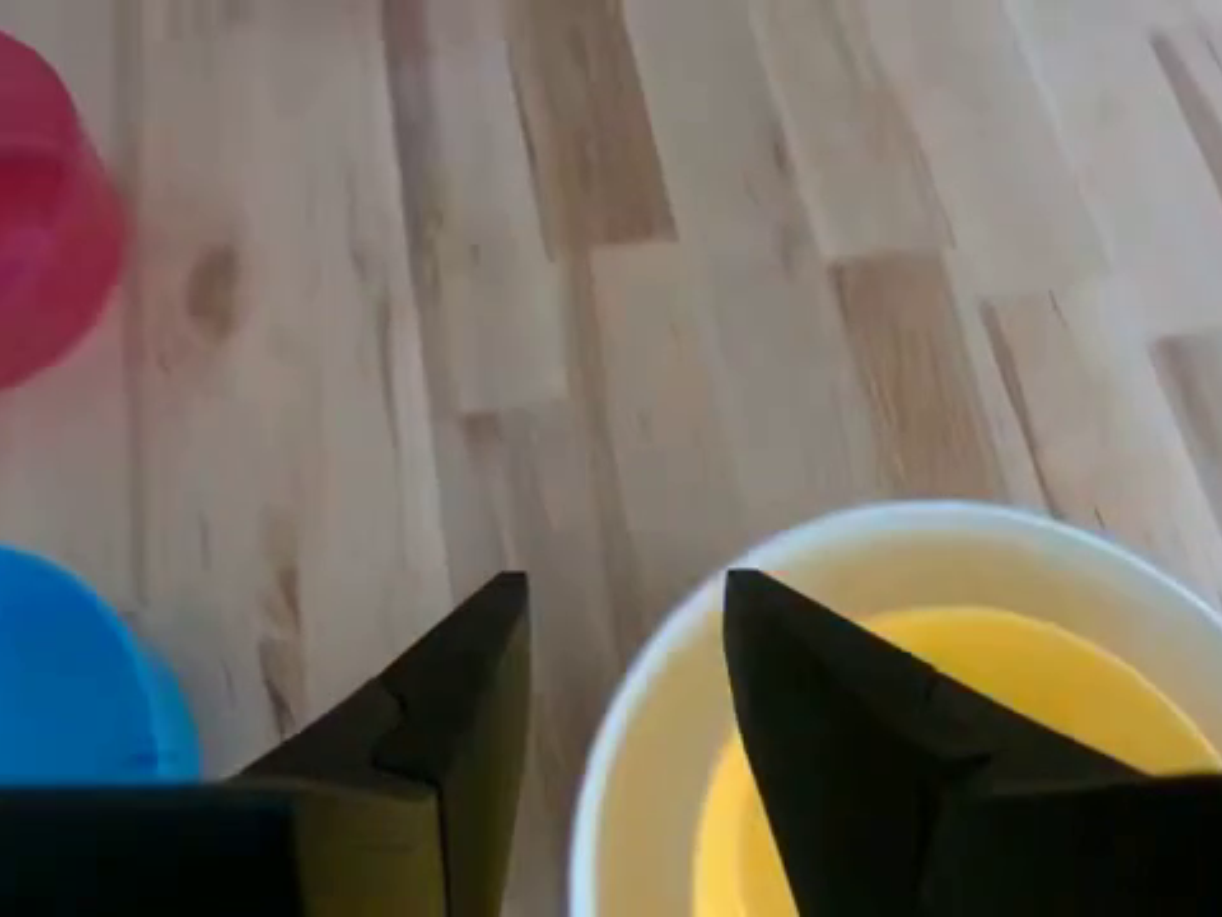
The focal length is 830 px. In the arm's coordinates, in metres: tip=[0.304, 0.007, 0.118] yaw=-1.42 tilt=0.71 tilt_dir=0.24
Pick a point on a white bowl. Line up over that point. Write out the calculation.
White bowl: at (622, 701)
Spot straight below the gripper: (637, 664)
Error right in the picture ≈ -0.004 m
Error up in the picture ≈ -0.007 m
Picture right, in the arm's axes = (cos(yaw), sin(yaw)) = (cos(-1.42), sin(-1.42)) = (0.150, -0.989)
Picture up, in the arm's axes = (-sin(yaw), cos(yaw)) = (0.989, 0.150)
Move = error right × picture right + error up × picture up = -0.004 × (0.150, -0.989) + (-0.007) × (0.989, 0.150) = (-0.008, 0.003) m
New position = tip + move = (0.304, 0.007) + (-0.008, 0.003) = (0.296, 0.010) m
Length of the move = √((-0.008)² + 0.003²) = 0.009 m
Already lined up (within 0.02 m)? 0.009 < 0.02, so yes
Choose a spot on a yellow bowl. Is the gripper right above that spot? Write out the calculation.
Yellow bowl: at (1029, 668)
Spot straight below the gripper: (637, 664)
Error right in the picture ≈ 0.090 m
Error up in the picture ≈ 0.001 m
Picture right, in the arm's axes = (cos(yaw), sin(yaw)) = (cos(-1.42), sin(-1.42)) = (0.150, -0.989)
Picture up, in the arm's axes = (-sin(yaw), cos(yaw)) = (0.989, 0.150)
Move = error right × picture right + error up × picture up = 0.090 × (0.150, -0.989) + 0.001 × (0.989, 0.150) = (0.014, -0.089) m
New position = tip + move = (0.304, 0.007) + (0.014, -0.089) = (0.318, -0.082) m
Length of the move = √(0.014² + (-0.089)²) = 0.090 m
Lined up (within 0.02 m)? 0.090 ≥ 0.02, so no
